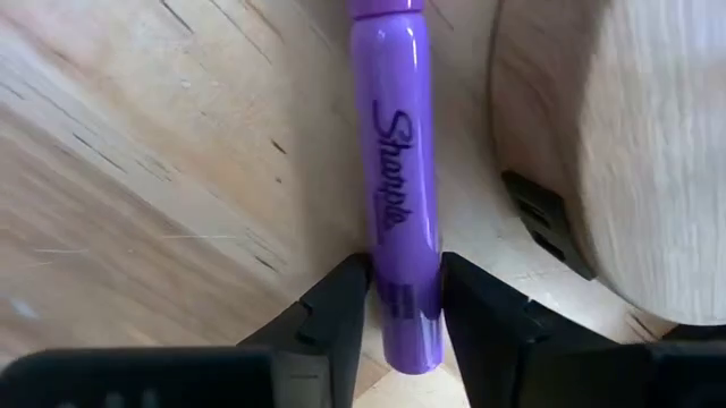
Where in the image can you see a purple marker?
[396, 194]

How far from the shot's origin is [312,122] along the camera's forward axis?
79 millimetres

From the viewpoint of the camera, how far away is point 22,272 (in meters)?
0.078

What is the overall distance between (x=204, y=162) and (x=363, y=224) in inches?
1.52

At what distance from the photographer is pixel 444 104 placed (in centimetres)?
8.3

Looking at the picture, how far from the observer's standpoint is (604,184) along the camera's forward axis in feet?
0.210

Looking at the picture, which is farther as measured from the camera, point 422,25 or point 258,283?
point 258,283

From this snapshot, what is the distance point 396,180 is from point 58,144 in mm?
66

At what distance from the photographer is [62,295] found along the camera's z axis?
3.22 inches

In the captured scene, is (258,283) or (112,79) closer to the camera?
(112,79)

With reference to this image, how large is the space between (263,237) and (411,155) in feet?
0.130

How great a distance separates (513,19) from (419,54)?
0.024m

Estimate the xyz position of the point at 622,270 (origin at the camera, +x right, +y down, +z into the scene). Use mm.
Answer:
(50, 13, 72)

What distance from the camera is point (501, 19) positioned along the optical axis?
0.077m

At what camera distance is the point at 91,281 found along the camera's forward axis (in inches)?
3.23

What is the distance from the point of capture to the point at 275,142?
0.079 m

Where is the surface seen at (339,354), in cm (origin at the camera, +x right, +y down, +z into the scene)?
(-0.6, 2.7, 6.7)

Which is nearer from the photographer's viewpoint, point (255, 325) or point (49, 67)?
point (49, 67)
